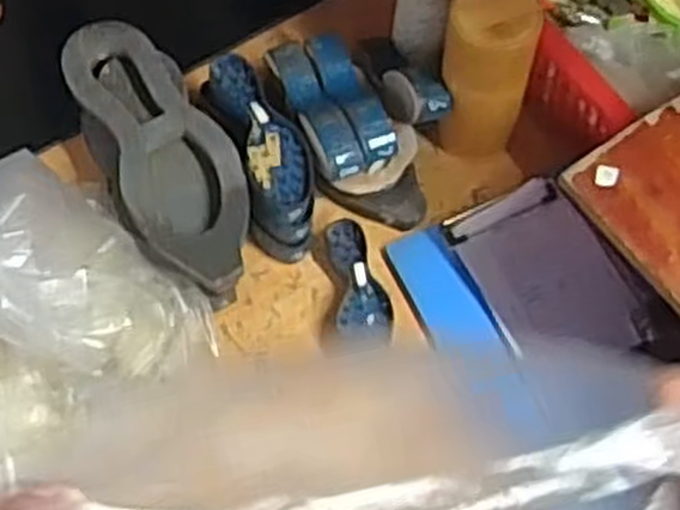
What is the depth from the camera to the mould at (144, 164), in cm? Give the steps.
Edges: (95, 23), (232, 298)
Actual size across the view ~ 28.4 cm
Size in pixels = sqrt((232 - 95)**2 + (298 - 23)**2) = 307 px
Focal length ~ 960 px
Depth = focal length * actual size / size in pixels = 960 * 28.4 / 307 = 88.8 cm
